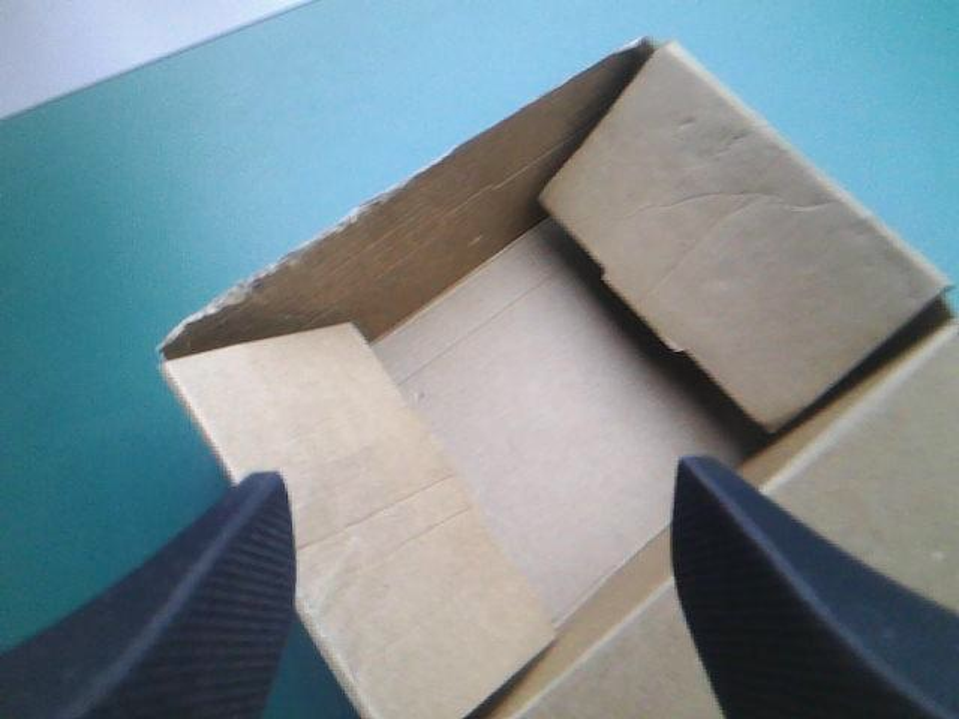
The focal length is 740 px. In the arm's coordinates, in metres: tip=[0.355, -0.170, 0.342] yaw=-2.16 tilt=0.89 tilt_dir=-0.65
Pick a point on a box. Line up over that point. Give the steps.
Box: at (474, 418)
Where the gripper would land: (451, 650)
Offset right in the image ≈ 0.016 m
Offset up in the image ≈ 0.124 m
Image right, in the arm's axes = (cos(yaw), sin(yaw)) = (cos(-2.16), sin(-2.16)) = (-0.556, -0.831)
Image up, in the arm's axes = (-sin(yaw), cos(yaw)) = (0.831, -0.556)
Move = offset right · image right + offset up · image up = 0.016 · (-0.556, -0.831) + 0.124 · (0.831, -0.556) = (0.094, -0.082) m
New position = tip + move = (0.355, -0.170) + (0.094, -0.082) = (0.449, -0.252) m
Distance to move = √(0.094² + (-0.082)²) = 0.125 m
Already lined up (within 0.02 m)? 0.125 ≥ 0.02, so no
